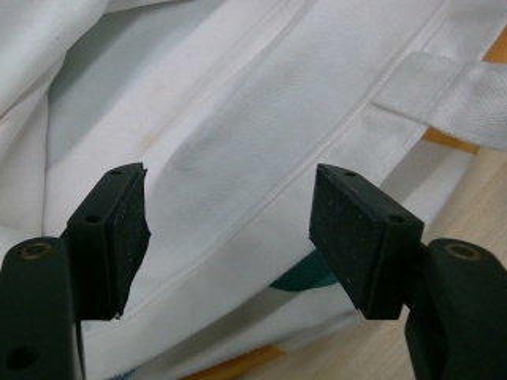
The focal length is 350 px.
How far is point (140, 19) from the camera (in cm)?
20.7
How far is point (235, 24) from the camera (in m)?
0.195
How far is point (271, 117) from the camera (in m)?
0.146
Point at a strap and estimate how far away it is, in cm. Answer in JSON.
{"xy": [474, 98], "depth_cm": 10.4}
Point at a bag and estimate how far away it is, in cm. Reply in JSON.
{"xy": [232, 91], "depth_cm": 15.3}
